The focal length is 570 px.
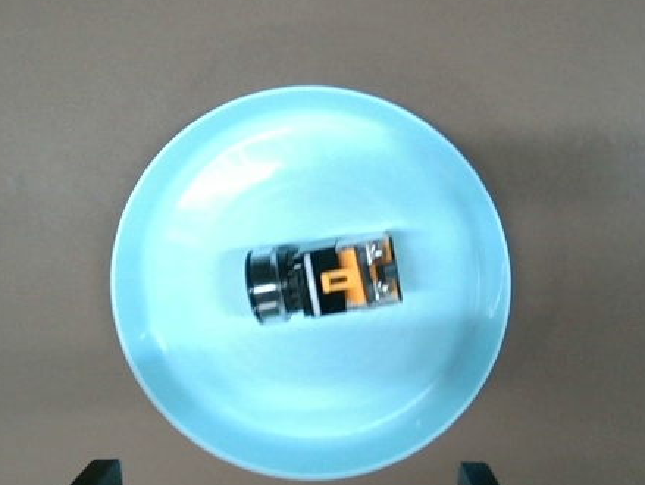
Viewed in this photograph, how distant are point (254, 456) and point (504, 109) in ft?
0.675

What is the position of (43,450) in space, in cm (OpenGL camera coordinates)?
(-14.9, -11.1, -29.7)

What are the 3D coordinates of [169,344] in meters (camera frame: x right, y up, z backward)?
(-0.075, -0.050, -0.278)

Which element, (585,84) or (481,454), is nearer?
(585,84)

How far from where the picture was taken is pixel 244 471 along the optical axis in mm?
294

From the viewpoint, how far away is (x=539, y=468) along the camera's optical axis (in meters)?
0.286

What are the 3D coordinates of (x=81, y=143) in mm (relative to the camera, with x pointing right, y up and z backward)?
(-116, 48, -278)

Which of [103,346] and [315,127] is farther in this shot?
[103,346]

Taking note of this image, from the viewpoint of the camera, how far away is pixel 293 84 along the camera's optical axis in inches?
10.66

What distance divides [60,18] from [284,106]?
0.115 metres

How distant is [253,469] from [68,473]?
0.106 meters

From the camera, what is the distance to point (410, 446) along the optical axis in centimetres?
27.1

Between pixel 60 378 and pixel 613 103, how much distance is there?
303mm

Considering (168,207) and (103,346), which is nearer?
(168,207)

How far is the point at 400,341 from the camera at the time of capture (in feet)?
0.908

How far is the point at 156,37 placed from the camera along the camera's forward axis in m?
0.271

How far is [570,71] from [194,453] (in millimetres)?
264

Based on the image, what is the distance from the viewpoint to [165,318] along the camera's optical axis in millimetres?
277

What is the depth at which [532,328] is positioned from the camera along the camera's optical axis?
27.8 cm

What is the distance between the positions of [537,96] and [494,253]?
2.97 inches

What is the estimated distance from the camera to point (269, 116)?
0.856ft
